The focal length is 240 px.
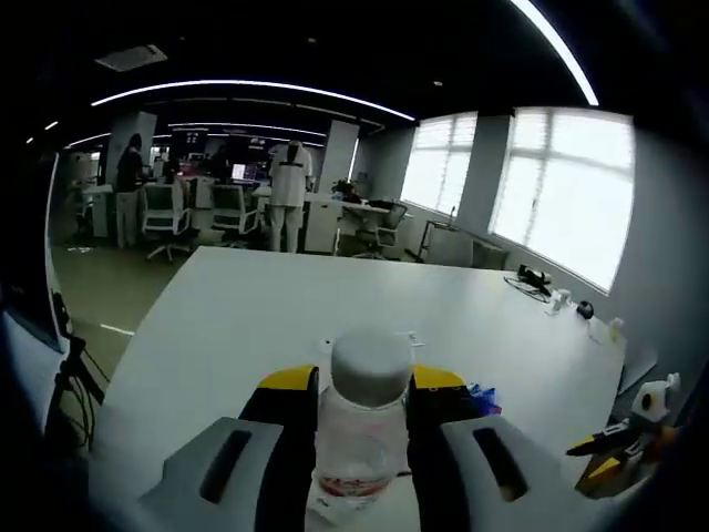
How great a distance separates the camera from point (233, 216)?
230.6 centimetres

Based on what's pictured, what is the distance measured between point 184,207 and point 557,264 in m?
4.126

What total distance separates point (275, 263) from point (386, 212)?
2.786 metres

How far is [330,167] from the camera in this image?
18.019 ft

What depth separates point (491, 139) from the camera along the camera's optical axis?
2.569 meters

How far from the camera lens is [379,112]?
450.9 centimetres

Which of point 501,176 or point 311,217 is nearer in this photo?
point 501,176

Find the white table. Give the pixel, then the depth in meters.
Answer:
[255,321], 0.516 meters

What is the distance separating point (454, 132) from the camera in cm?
330.5

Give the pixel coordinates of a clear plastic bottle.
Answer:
[360, 427]

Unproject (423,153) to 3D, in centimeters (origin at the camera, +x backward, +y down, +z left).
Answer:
(-413.8, -216.3, -122.8)

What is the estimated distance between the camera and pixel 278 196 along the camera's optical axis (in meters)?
2.492

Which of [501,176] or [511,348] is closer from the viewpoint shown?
[511,348]

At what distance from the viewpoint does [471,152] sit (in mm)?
2965

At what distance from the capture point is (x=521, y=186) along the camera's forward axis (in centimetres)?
223.8

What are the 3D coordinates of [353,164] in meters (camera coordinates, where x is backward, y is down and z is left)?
(-5.959, -2.679, 0.205)

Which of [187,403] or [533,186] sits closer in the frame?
[187,403]

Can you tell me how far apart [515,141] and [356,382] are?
10.967ft
